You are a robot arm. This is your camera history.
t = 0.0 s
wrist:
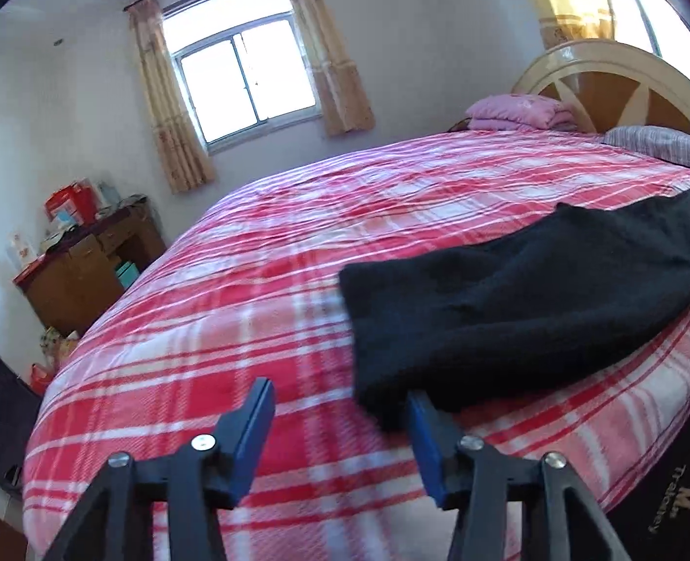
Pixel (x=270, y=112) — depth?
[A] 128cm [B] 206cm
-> B
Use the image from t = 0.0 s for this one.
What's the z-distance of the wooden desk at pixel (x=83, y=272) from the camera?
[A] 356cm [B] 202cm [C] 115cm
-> C
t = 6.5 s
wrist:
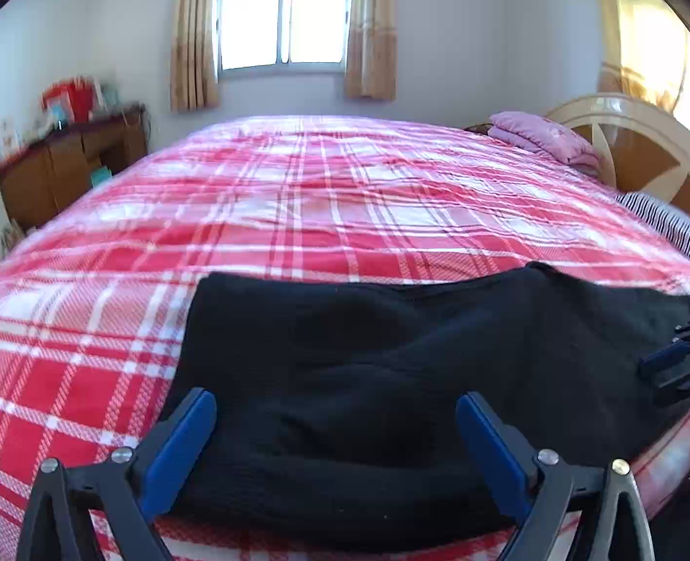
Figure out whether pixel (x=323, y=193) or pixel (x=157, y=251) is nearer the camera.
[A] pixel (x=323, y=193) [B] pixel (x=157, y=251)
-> B
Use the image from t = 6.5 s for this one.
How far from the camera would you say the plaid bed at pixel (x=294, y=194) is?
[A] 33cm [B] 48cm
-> A
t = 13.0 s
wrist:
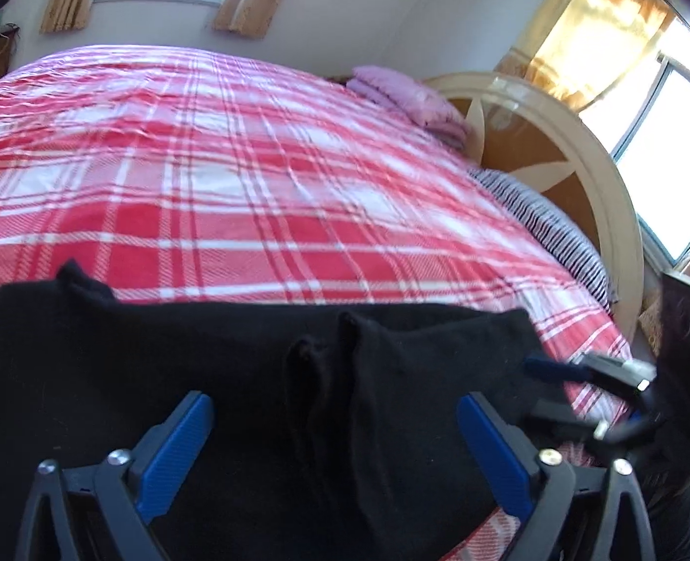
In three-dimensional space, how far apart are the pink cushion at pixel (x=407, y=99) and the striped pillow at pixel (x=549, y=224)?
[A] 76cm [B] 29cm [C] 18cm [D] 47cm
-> A
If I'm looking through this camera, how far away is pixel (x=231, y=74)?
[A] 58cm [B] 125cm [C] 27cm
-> A
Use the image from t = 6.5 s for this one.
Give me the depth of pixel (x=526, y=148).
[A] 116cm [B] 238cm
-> A
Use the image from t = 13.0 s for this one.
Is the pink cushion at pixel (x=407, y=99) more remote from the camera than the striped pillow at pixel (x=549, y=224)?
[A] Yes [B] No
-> A
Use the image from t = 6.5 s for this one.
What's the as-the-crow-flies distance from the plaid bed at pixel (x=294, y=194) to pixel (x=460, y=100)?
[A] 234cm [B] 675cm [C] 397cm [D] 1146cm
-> A
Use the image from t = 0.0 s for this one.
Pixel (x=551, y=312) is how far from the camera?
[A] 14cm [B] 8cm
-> A
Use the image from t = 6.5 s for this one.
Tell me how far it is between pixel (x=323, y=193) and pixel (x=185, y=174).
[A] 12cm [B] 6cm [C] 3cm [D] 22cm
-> D
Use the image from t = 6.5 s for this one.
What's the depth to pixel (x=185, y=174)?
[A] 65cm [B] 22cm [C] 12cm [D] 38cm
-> D
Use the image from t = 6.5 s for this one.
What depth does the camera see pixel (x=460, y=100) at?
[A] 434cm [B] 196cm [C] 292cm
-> B
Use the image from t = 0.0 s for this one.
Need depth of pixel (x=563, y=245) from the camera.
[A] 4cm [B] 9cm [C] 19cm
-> C
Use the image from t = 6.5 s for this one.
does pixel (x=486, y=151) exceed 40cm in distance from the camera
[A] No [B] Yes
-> B
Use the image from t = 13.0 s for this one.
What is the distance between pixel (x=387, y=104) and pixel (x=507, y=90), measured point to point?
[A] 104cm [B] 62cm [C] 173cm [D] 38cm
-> B
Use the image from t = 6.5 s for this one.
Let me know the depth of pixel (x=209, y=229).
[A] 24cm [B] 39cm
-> A
